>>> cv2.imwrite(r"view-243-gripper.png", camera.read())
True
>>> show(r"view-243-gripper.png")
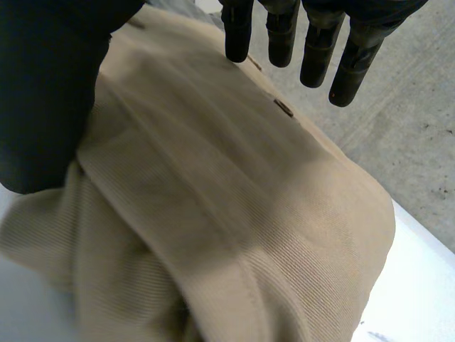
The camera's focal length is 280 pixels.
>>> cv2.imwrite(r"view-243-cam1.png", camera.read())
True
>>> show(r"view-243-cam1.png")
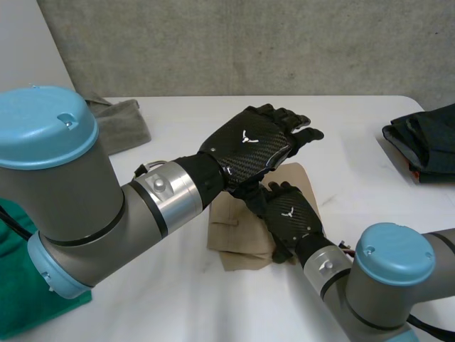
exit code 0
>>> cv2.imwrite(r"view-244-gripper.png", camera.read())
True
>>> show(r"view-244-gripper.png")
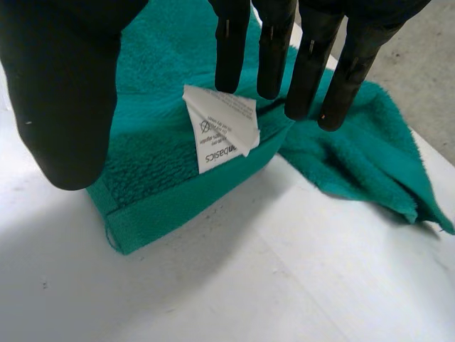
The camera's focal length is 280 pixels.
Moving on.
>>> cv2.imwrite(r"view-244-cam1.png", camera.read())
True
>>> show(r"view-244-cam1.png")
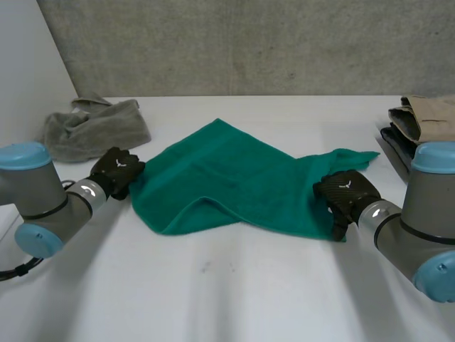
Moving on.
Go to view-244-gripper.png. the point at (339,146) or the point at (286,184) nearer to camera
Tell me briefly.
That's the point at (286,184).

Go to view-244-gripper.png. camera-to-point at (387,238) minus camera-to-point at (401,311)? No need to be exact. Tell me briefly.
The point at (387,238) is 5 cm farther back.

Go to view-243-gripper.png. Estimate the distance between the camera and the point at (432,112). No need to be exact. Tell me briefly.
The camera is 56 cm from the point at (432,112).

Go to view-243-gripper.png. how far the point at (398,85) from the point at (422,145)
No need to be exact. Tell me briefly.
Roughly 14 cm.

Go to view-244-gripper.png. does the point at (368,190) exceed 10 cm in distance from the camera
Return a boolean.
True

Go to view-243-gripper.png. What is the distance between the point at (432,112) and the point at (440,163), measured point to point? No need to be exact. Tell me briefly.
About 11 cm.

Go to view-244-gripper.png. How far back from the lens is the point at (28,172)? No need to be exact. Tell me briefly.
I'd say 12 cm.

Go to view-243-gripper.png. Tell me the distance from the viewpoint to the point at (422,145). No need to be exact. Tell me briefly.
Approximately 57 cm.

